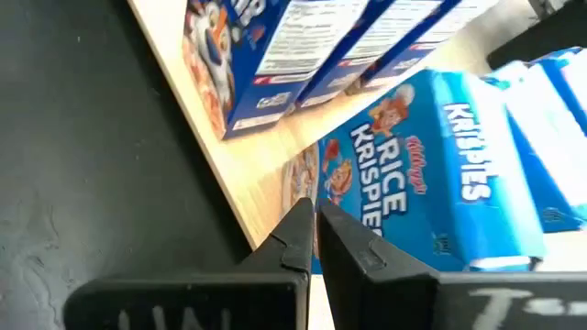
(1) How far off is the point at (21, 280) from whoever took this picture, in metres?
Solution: 0.172
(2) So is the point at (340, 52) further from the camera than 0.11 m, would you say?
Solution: yes
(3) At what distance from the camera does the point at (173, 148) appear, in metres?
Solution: 0.230
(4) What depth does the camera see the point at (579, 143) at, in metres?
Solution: 0.131
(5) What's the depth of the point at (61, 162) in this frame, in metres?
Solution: 0.197
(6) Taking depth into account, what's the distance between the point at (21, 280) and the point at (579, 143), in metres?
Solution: 0.298
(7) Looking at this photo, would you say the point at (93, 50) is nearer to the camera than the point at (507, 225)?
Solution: no
